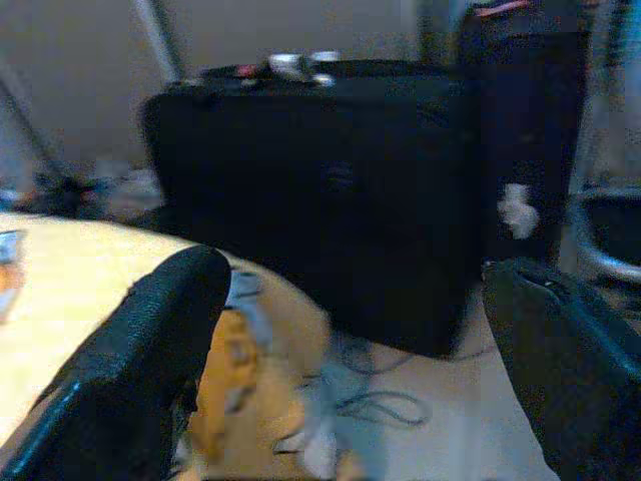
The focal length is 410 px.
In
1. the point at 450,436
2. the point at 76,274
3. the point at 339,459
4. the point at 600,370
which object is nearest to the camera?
the point at 600,370

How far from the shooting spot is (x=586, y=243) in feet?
2.028

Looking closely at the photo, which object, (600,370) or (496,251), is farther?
(496,251)

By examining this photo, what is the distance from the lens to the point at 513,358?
0.284 feet

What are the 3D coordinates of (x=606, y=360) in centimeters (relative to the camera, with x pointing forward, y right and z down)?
(6.2, 4.3, 1.8)

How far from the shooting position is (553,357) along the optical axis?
73mm

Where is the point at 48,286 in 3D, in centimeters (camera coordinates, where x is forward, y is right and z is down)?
(37.3, -25.3, 4.3)

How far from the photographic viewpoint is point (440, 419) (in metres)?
0.845

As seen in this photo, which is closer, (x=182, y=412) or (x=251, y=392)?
(x=182, y=412)

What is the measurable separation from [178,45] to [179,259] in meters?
1.067

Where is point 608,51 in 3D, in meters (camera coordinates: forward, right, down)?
(0.518, 0.363, -0.240)

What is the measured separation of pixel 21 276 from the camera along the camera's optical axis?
1.275 feet

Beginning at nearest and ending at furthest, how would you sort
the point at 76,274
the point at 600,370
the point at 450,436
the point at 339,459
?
the point at 600,370 → the point at 76,274 → the point at 339,459 → the point at 450,436

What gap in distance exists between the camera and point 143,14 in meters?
0.925

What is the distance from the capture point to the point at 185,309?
7.6 cm

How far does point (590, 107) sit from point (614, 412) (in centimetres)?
65.0

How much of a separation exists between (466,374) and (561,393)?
0.922m

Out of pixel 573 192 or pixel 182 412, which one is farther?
pixel 573 192

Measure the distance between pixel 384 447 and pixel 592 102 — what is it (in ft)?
2.321

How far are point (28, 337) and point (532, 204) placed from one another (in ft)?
2.769

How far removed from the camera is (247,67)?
35.53 inches

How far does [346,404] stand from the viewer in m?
0.893

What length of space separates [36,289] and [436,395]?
0.777 m
